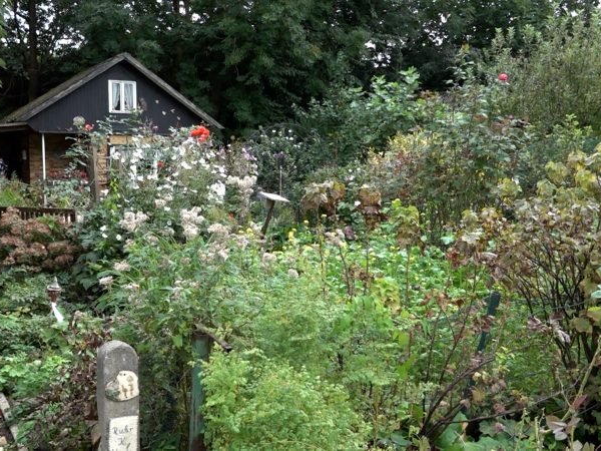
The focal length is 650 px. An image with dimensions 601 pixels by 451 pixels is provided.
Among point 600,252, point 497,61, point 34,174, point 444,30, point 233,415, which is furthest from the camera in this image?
point 444,30

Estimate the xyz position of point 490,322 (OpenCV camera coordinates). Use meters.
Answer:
(0.90, 0.46, 3.09)

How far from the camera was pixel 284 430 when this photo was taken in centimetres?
237

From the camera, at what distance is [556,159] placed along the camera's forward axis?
302 inches

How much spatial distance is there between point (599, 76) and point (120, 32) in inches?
739

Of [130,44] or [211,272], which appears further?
[130,44]

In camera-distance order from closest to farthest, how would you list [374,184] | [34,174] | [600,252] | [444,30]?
[600,252] < [374,184] < [34,174] < [444,30]

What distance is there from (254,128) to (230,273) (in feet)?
65.0

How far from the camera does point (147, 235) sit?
386 cm

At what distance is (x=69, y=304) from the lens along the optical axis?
673 cm

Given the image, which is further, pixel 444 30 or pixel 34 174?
pixel 444 30

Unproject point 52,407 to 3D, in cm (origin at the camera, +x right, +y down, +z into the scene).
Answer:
(-141, 103, 367)

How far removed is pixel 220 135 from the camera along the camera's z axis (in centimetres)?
2160

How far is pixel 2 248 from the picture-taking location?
8.16m

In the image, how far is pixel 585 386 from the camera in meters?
3.12

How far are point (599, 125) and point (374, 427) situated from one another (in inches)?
301

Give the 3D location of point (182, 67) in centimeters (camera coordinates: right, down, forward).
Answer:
(-424, -568, 2335)

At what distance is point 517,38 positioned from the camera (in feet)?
78.3

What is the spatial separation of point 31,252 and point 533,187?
5.77 m

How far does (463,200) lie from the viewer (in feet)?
19.4

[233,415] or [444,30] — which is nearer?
[233,415]

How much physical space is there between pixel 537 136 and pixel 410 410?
621 cm

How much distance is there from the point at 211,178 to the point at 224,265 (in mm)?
4490
